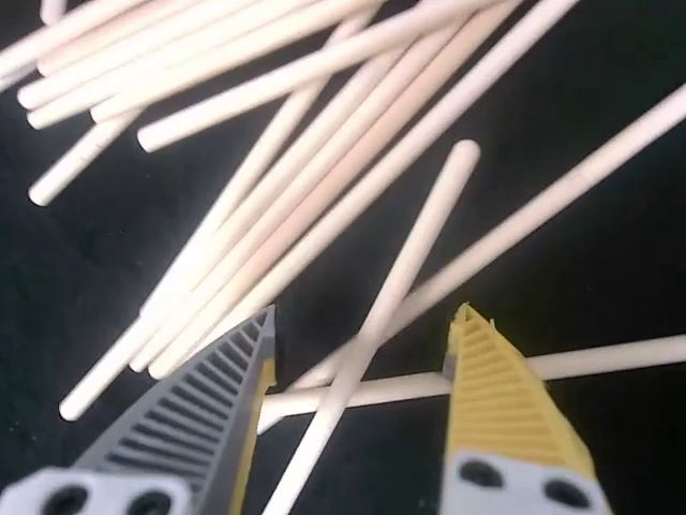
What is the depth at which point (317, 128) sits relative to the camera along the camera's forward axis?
13.4 centimetres

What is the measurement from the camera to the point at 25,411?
16.0cm

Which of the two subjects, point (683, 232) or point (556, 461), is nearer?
point (556, 461)

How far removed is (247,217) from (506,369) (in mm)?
79

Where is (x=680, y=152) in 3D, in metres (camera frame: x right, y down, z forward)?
(0.084, -0.024, 0.117)

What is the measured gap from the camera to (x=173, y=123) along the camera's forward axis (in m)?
0.14

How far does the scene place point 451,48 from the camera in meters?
0.13

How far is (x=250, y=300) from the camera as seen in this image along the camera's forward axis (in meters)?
0.14

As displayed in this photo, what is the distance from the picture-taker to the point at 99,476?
72 millimetres

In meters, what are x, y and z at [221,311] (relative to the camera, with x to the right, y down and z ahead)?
(-0.032, 0.018, 0.143)

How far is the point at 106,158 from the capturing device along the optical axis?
5.89 inches

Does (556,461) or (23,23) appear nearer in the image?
(556,461)

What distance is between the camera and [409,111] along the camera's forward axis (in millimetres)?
130

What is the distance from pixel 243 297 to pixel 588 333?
93mm

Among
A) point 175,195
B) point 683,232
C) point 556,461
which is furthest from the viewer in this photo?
point 175,195

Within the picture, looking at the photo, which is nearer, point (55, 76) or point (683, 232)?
point (683, 232)

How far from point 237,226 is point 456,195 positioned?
2.42 inches

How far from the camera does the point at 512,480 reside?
73 mm

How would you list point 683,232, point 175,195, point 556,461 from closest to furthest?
point 556,461, point 683,232, point 175,195

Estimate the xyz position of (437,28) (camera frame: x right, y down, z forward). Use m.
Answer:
(0.028, -0.058, 0.127)

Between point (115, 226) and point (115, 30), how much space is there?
0.06m

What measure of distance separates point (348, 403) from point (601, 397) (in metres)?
0.07

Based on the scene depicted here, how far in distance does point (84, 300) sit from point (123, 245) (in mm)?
23
